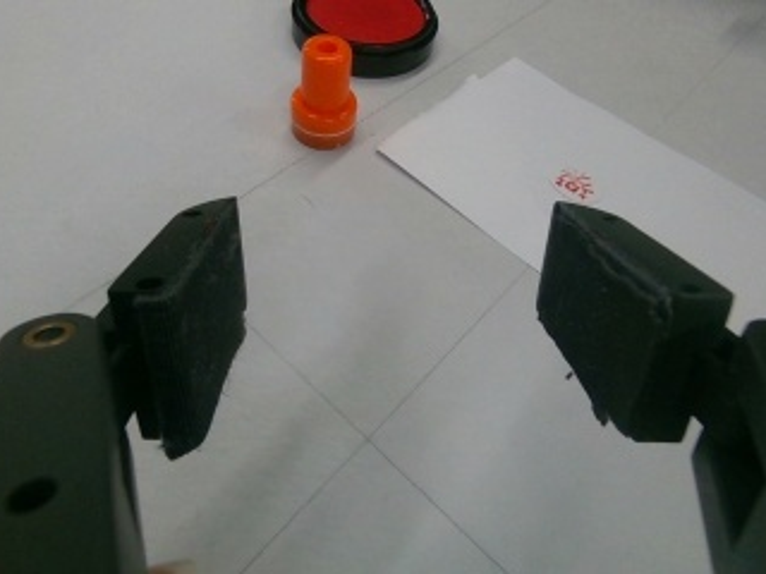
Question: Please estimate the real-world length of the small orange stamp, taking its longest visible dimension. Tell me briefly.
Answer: From one end to the other, the small orange stamp is roughly 4.0 centimeters.

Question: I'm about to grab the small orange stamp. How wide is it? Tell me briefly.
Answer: A grasp on the small orange stamp requires a jaw opening of about 2.3 centimeters.

